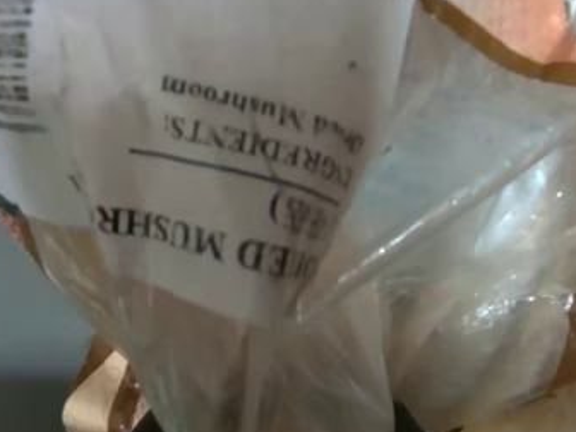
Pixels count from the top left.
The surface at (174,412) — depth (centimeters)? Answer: Around 7.2 cm.
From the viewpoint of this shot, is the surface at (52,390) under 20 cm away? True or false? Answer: true
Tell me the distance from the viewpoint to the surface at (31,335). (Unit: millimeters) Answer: 106 mm.
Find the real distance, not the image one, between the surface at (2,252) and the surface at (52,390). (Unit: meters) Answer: Best guess: 0.029 m.
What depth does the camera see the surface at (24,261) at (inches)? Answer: Around 4.1 in.
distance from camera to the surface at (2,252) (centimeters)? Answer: 10.3 cm from the camera.
